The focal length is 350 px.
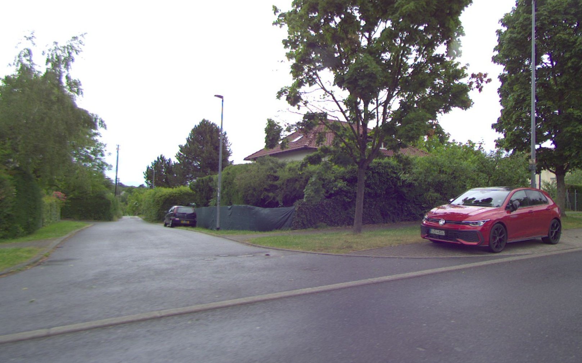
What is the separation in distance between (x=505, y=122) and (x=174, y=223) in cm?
2011

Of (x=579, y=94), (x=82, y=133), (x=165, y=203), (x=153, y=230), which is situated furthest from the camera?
(x=165, y=203)

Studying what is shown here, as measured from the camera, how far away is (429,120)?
9579 mm

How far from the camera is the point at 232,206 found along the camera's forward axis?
729 inches

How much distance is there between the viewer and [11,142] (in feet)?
47.2

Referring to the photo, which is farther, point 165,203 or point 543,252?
point 165,203

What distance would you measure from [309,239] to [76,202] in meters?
34.5

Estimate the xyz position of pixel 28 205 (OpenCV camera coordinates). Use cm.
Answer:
(-1250, 108, 1756)

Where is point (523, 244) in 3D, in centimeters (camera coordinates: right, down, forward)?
(567, 149, 836)

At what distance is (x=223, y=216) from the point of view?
1956cm

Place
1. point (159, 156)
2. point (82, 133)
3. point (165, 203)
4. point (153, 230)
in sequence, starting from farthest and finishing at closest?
point (159, 156), point (165, 203), point (82, 133), point (153, 230)

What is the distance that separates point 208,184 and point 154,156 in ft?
111

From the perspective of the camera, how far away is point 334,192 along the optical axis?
52.3 ft

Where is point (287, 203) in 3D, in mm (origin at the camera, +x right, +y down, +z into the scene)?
(-163, 1082, 17685)

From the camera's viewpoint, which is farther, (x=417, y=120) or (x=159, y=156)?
(x=159, y=156)

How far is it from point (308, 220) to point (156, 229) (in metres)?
6.45

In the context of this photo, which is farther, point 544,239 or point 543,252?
point 544,239

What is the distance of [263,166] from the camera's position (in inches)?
692

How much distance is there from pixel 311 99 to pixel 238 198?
8888 mm

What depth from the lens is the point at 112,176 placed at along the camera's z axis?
5278cm

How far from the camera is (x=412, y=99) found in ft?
35.2

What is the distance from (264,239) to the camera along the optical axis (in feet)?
33.8

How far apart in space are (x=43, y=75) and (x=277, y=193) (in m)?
9.92
